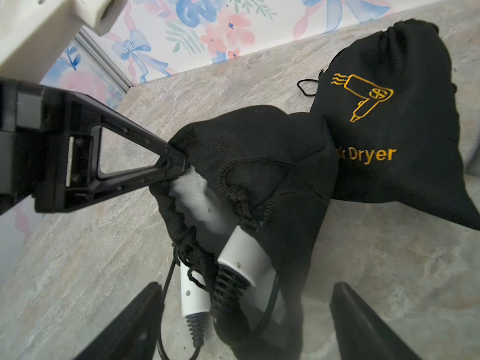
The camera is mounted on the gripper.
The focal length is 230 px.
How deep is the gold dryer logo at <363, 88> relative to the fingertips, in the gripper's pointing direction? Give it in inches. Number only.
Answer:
9.1
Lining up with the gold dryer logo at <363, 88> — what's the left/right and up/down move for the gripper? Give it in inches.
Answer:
5.5 to the right / 1.7 up
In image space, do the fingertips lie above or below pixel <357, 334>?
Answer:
above
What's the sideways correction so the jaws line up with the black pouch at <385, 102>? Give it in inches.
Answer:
6.2 to the right
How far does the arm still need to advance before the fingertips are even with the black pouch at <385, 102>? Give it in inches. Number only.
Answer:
8.1
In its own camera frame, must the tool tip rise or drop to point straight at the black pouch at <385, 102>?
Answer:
up
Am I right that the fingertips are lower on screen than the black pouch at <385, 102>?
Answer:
yes
